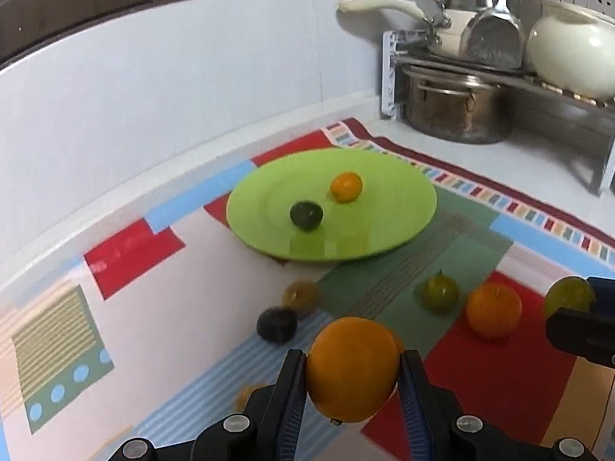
**Question:** For the steel pot at (454, 106) to be kept by the crop, which half of the frame should be trimmed off, right or left?
**Answer:** left

**Question:** With x counting up from the image's left edge, would assigning the dark fruit at (276, 325)'s x to the yellow-green fruit at (569, 292) by mistake give an x that is too small or too large?
**Answer:** too small

**Question:** Would a small pan to the right move the steel pot at (454, 106) closer to the edge of the picture?
**Answer:** no

**Question:** If a label said the steel pot at (454, 106) is longer than the dark fruit at (276, 325), would the label be inaccurate?
**Answer:** no

**Question:** If the yellow-green fruit at (569, 292) were pushed to the left in the image, would it end up nearer the photo's centre?
**Answer:** yes

**Question:** Would the dark fruit at (276, 325) need a longer hook than the yellow-green fruit at (569, 292) to pull it in to the camera?
**Answer:** yes

